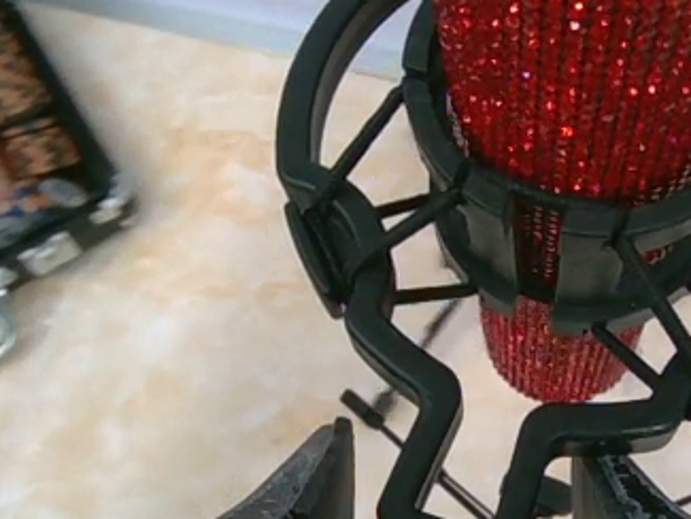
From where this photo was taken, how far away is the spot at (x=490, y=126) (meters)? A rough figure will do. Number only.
0.11

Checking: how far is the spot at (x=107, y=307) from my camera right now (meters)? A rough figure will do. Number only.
0.60

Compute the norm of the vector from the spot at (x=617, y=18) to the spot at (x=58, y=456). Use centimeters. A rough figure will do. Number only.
53

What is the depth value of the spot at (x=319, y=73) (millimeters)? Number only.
146

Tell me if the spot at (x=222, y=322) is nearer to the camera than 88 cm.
Yes

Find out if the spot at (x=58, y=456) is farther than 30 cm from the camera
Yes

